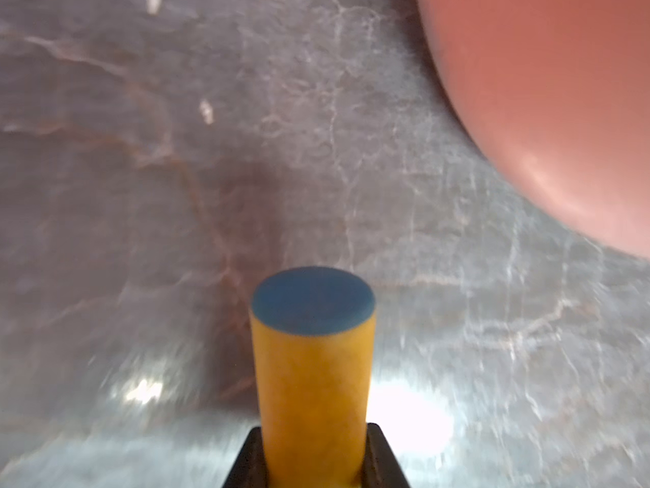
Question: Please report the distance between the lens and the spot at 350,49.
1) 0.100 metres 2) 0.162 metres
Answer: 1)

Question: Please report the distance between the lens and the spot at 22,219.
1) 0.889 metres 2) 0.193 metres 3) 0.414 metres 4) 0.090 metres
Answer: 4)

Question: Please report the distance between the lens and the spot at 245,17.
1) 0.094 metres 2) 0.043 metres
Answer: 1)

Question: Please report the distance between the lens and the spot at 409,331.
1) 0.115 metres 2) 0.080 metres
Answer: 1)

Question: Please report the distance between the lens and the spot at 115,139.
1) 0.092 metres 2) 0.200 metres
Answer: 1)

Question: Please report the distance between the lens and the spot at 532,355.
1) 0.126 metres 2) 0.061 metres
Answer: 1)

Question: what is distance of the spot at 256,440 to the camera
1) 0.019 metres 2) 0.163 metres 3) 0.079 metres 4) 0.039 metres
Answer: 3)

